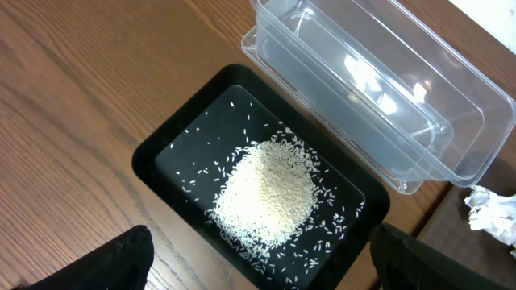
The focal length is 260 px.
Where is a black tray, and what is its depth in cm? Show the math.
Pixel: (203, 146)
Edge pixels: (179, 109), (350, 264)
Apparent span = √((350 - 179)² + (264 - 109)²) = 231 px
True span ≈ 28.6 cm
Depth = focal length × true span / apparent span = 260 × 28.6 / 231 = 32.2 cm
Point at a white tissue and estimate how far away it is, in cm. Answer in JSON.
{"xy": [493, 208], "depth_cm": 34.6}
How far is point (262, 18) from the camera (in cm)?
30.0
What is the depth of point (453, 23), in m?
0.45
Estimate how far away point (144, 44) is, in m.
0.37
